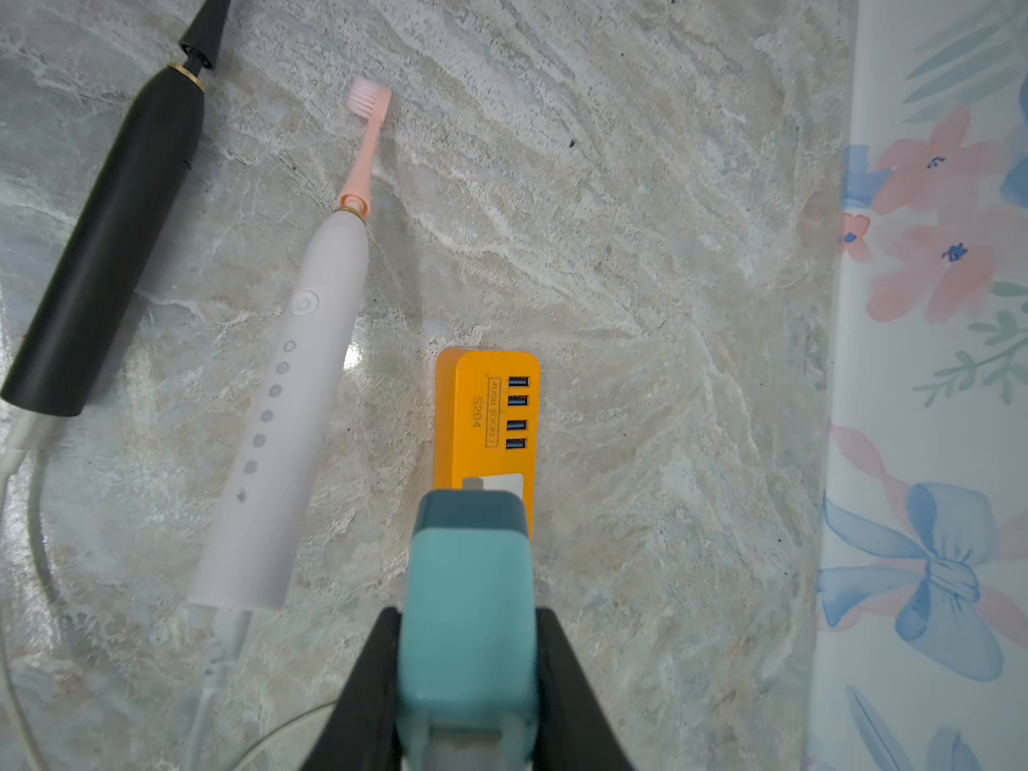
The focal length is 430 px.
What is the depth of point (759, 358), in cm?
34.5
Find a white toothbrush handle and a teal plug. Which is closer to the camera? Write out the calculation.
White toothbrush handle: pixel (317, 319), depth ~ 16.1 cm
Teal plug: pixel (467, 646), depth ~ 7.6 cm
Compare the depths: 7.6 < 16.1
Closer: teal plug
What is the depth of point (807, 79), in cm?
33.1
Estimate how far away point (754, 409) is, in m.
0.349
